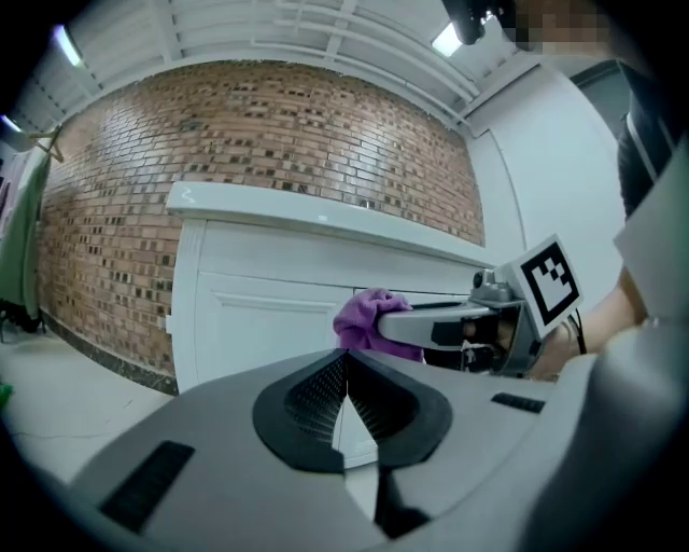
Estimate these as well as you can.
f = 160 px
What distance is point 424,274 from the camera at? around 36.8 cm
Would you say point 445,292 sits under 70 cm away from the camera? yes
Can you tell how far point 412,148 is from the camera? around 102.0 cm
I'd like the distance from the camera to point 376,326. around 15.0 cm
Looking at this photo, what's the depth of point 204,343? around 21.8 cm
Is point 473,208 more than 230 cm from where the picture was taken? no
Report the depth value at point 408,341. around 12.9 cm
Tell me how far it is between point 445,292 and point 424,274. around 8.9 cm
